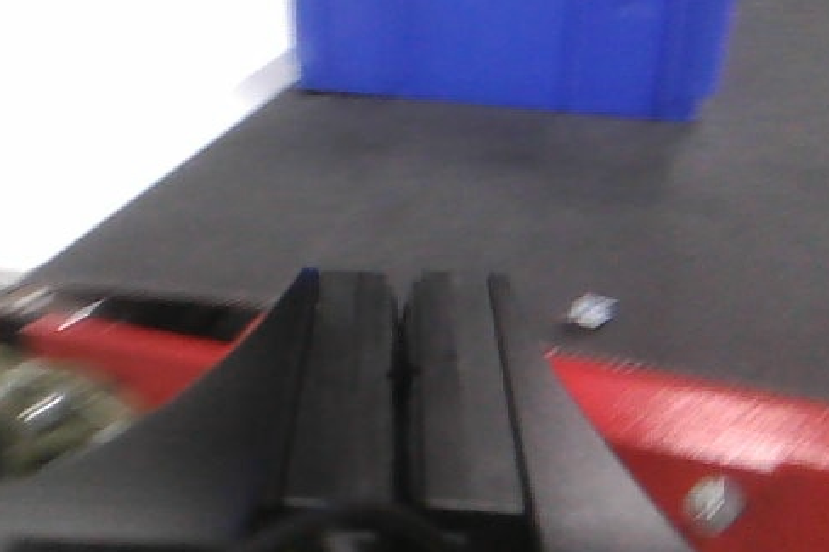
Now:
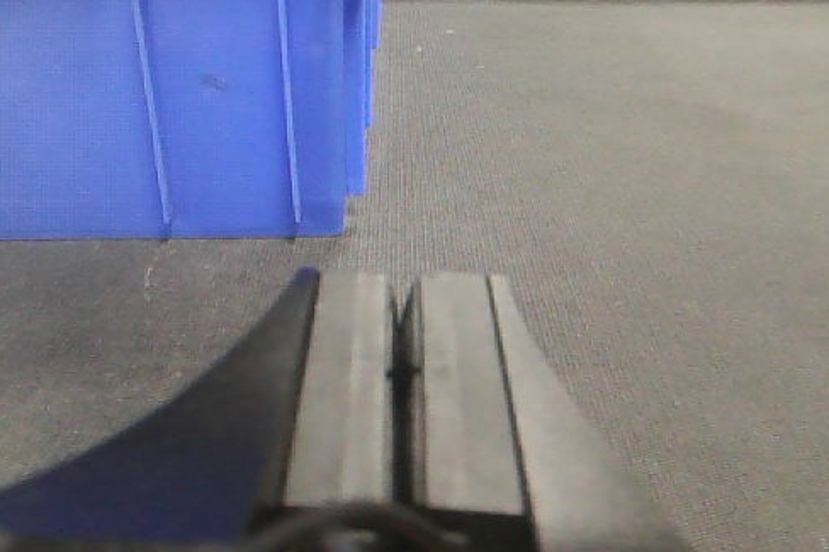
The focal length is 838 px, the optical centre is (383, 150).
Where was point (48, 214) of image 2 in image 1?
[490, 86]
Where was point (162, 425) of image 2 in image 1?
on the gripper
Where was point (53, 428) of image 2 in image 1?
[532, 189]
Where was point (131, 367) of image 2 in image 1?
[569, 170]
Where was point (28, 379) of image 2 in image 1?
[507, 166]
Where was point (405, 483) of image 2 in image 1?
on the gripper
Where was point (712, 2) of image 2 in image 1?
out of view
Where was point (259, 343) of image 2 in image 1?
on the gripper
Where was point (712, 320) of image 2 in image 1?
out of view
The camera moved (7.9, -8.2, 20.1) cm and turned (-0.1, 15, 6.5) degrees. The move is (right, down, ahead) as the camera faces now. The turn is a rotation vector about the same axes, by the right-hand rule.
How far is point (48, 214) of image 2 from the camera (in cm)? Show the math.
Match in image 1: (490, 86)
Lens distortion: small
Corrected for the turn = (490, 86) rotated by (0.1, -15, -6.5) degrees = (262, 85)
Shift in x = 262 - 48 = 214 px
Pixels from centre = 262 - 383 = -121 px
Depth = (focal length × move right - pixels from centre × move ahead) / shift = (838 × 7.9 - (-121) × 20.1) / 214 = (6620.2 - (-2432.1)) / 214 = 9052.3 / 214 = 42.3 cm
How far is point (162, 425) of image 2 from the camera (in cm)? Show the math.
Match in image 1: it moves with the camera, so can't triangulate
Estimated depth ≈ 7.8 cm
